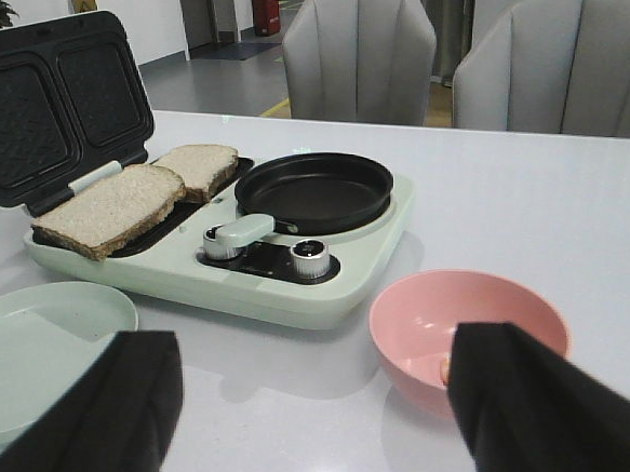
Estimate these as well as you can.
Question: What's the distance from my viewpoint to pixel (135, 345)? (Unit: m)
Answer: approx. 0.098 m

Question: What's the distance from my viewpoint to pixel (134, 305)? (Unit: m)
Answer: approx. 0.513 m

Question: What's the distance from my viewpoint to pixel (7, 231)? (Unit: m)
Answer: approx. 0.662 m

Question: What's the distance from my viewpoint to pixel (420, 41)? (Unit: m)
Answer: approx. 1.613 m

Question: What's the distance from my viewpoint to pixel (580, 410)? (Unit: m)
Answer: approx. 0.074 m

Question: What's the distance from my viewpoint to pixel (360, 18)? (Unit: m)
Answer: approx. 1.735 m

